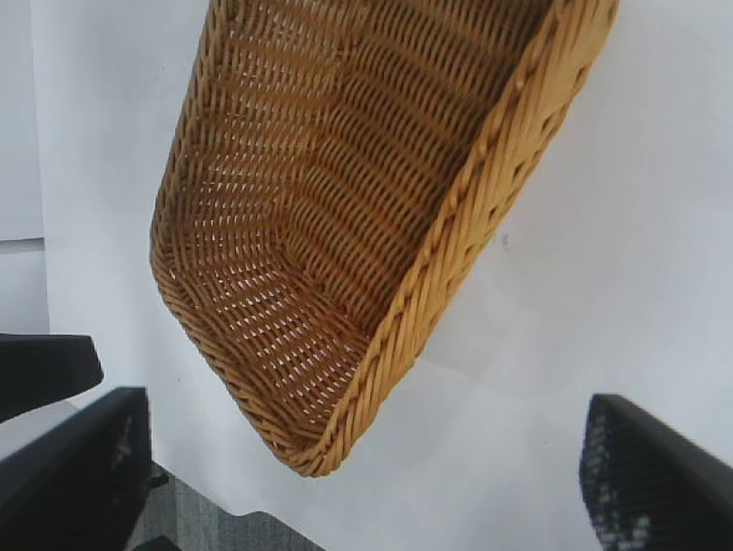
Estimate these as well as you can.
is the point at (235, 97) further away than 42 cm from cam Nope
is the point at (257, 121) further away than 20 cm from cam Yep
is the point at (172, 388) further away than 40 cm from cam Yep
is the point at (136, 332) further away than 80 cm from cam Nope
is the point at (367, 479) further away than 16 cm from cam Yep
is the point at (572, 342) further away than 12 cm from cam Yep
